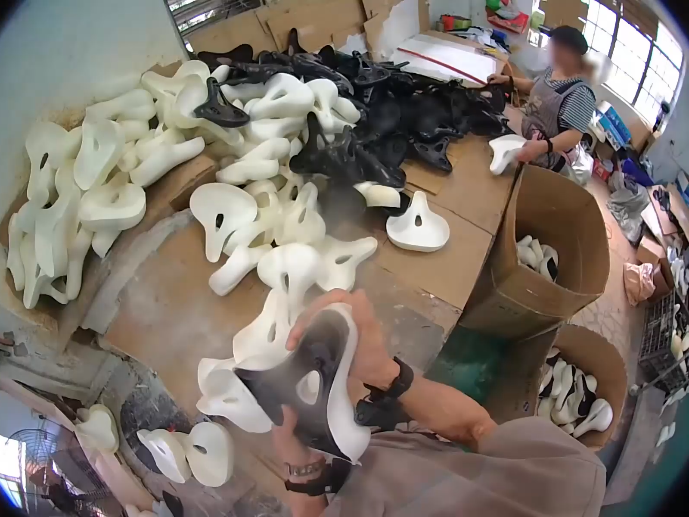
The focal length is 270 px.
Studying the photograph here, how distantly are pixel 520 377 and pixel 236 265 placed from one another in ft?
4.163

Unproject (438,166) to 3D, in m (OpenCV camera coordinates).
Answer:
(0.442, -0.426, 1.132)

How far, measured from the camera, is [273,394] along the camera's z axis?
1.153ft

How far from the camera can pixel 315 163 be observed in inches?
39.82

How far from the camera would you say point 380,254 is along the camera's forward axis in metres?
0.935

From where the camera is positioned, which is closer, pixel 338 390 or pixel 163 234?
pixel 338 390

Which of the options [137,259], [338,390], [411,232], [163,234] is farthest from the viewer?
[411,232]

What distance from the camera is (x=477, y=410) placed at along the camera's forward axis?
0.328 m

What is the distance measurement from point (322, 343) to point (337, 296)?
2.13 inches

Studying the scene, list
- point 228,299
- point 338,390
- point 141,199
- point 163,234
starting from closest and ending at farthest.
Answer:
point 338,390 → point 141,199 → point 163,234 → point 228,299

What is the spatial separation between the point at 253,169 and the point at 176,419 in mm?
917

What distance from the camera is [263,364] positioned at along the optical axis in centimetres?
35.1

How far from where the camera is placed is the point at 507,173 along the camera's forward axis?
107.2 cm

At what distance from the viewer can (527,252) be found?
124.1cm

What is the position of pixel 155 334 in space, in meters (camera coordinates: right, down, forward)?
(-0.668, 0.271, 0.736)

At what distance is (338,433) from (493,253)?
3.206 ft

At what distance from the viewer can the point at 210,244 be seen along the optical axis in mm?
798

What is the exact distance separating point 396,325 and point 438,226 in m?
0.400

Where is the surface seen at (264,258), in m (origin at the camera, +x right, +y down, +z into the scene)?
(-0.260, 0.000, 0.837)

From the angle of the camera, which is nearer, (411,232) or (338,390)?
(338,390)

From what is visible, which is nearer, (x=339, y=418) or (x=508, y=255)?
(x=339, y=418)

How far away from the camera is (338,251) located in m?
0.889

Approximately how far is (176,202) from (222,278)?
27.5 centimetres
